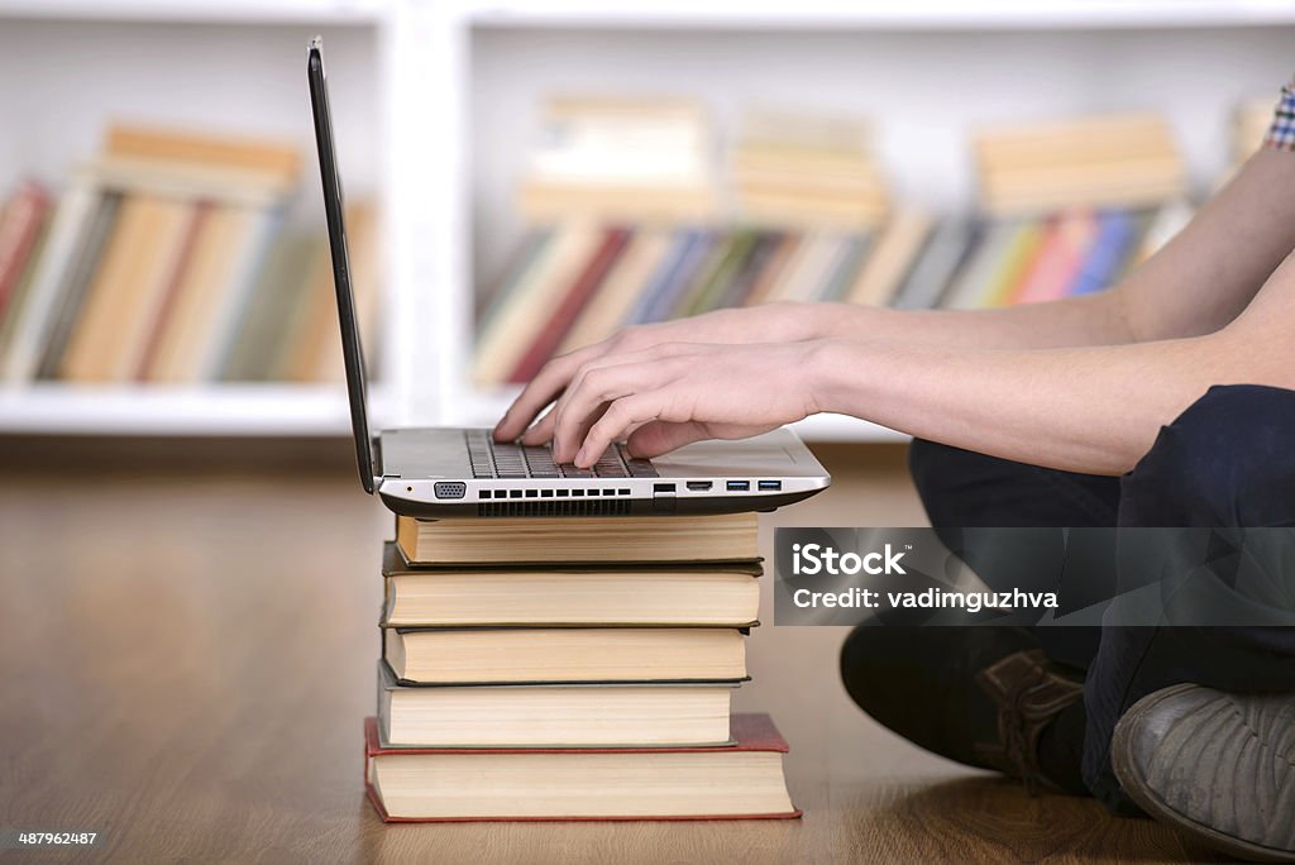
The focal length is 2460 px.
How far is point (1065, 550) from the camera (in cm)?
142.9
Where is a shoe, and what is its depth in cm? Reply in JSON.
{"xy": [968, 696], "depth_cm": 149.1}
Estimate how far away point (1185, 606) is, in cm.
127.6
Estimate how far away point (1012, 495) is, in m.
1.474
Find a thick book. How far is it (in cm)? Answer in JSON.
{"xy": [582, 780], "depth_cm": 139.2}
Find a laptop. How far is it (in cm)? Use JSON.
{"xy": [521, 469], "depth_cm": 133.3}
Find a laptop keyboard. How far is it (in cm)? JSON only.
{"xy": [544, 464], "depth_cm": 135.4}
